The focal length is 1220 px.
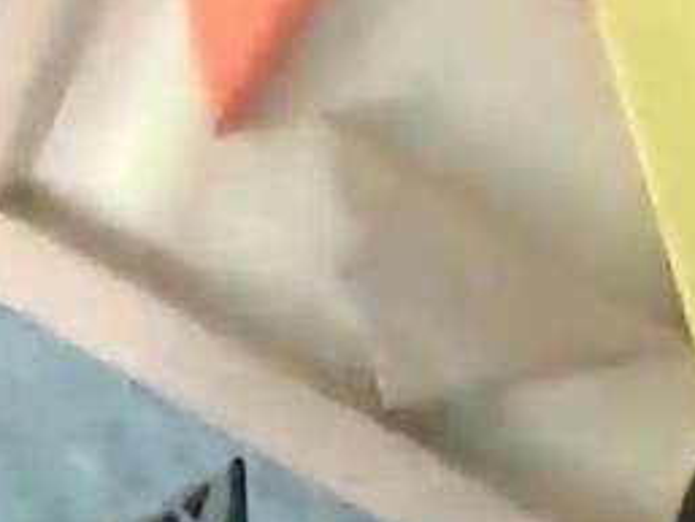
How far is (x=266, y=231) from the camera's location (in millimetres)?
148

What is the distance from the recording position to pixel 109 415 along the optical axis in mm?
158

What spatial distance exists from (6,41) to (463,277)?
0.203 ft

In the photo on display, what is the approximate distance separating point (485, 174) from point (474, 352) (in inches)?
0.82

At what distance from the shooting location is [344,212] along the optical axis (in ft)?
0.469

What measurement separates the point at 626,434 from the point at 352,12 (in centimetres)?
5.8

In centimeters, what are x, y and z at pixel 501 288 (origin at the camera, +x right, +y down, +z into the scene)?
(1.8, 0.3, 13.9)

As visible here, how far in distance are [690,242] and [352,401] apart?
4.3 cm

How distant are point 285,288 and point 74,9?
4.1 centimetres

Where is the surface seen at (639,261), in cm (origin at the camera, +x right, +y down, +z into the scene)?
(3.3, 0.0, 13.8)

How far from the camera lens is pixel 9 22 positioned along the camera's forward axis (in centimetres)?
15.0

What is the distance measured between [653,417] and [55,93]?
0.082m

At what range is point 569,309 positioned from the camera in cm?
13.7

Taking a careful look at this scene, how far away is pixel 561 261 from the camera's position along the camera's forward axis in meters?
0.140

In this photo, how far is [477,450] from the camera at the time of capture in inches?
5.58

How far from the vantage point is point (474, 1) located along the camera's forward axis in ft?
0.462

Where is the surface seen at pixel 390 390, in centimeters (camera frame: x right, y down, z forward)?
(0.5, 1.5, 14.2)

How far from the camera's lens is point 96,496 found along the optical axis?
0.160 m
